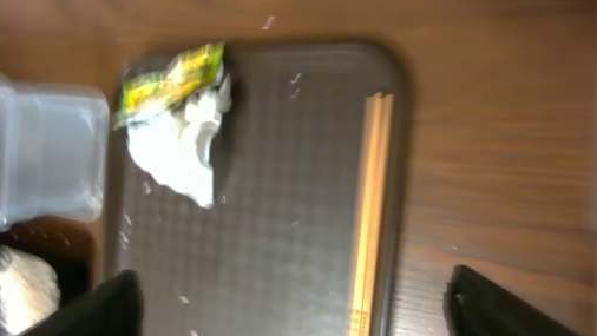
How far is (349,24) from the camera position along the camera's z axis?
312mm

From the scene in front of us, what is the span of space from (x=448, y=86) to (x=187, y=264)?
0.930 ft

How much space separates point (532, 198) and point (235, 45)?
27.2cm

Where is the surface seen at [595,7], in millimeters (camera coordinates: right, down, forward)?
(192, -104, 249)

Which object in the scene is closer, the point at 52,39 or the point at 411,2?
the point at 411,2

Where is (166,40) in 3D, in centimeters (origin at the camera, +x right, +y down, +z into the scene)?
(-13.5, -13.1, 38.6)

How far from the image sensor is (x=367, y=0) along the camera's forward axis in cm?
30.6

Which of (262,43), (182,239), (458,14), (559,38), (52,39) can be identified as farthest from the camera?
(52,39)

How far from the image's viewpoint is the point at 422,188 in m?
0.291

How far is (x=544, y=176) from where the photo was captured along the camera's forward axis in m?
0.261

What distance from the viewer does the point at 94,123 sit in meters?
0.421

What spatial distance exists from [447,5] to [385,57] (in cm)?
5.7

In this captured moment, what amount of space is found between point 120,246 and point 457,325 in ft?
1.288

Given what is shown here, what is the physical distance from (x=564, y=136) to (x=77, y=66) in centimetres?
48.3

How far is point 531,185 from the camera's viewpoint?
263 millimetres

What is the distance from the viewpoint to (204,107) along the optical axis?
1.094 feet

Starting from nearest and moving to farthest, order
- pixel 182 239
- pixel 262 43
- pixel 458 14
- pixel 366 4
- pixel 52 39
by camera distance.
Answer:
1. pixel 458 14
2. pixel 366 4
3. pixel 262 43
4. pixel 182 239
5. pixel 52 39

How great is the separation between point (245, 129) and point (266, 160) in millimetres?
36

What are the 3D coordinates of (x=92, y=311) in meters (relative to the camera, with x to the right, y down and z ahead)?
(-0.039, 0.027, 0.072)

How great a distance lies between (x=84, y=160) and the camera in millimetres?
424

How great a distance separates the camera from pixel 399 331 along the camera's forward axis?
0.298 meters

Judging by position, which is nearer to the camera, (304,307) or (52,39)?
(304,307)

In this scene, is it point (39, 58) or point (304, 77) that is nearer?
point (304, 77)
